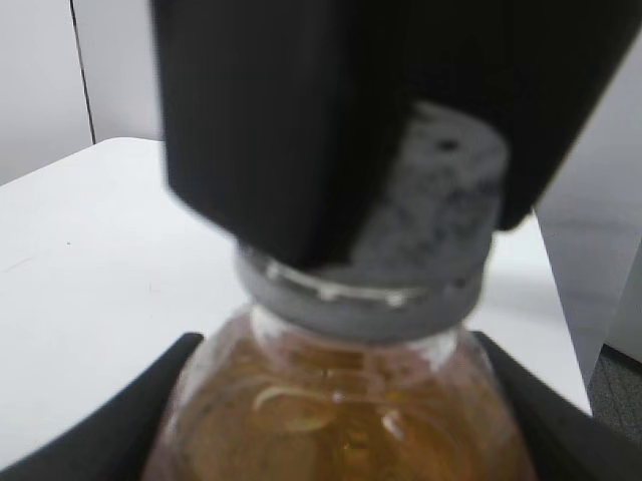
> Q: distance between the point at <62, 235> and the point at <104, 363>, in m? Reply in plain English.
It comes to 0.189 m.
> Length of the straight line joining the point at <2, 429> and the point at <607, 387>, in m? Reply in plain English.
Best guess: 1.353 m.
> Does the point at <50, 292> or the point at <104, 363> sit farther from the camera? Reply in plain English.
The point at <50, 292> is the farther one.
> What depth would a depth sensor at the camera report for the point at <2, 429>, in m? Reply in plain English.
The depth is 0.260 m.
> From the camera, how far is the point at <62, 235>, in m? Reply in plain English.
Somewhere near 0.453 m.
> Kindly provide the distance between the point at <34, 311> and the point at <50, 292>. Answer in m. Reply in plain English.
Around 0.024 m, point to point.
